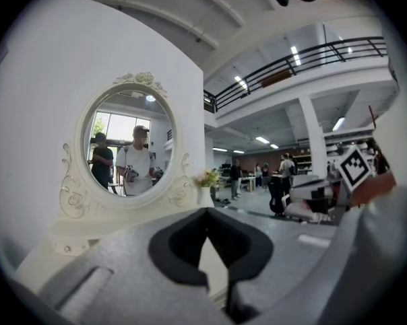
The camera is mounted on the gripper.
Of the pair the spot at pixel <235, 72> and the spot at pixel <162, 144>, the one farther out is the spot at pixel <235, 72>.
Of the pair the spot at pixel <234, 154> and the spot at pixel <145, 76>, the one farther out is the spot at pixel <234, 154>.
Of the pair the spot at pixel <136, 89> and the spot at pixel <209, 244>, the one farther out is the spot at pixel <136, 89>.
Seen from the camera, the spot at pixel <201, 166> lies at a depth of 71.7 cm.
As the crow flies, the spot at pixel <235, 72> to the spot at pixel <234, 154> is 425.9 cm.
